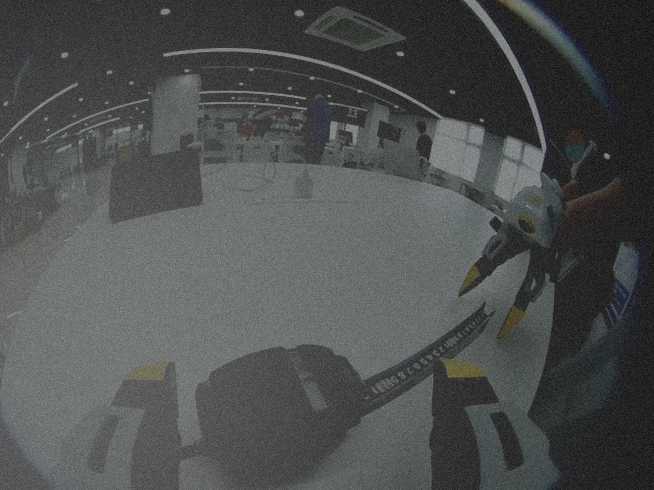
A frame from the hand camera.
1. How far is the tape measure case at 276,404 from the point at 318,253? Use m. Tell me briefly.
It's about 0.250 m.
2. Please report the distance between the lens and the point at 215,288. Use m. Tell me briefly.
The depth is 0.218 m.
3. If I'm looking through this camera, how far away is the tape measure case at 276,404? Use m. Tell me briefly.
0.066 m from the camera.
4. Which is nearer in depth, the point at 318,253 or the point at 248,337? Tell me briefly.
That would be the point at 248,337.
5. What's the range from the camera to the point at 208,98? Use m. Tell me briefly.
Looks like 4.422 m.
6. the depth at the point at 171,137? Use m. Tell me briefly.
3.540 m from the camera.
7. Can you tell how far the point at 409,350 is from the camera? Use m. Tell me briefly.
About 0.183 m.
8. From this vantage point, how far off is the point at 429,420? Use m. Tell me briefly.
Maybe 0.121 m.
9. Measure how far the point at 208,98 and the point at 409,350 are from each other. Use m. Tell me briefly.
Estimated: 7.062 m.
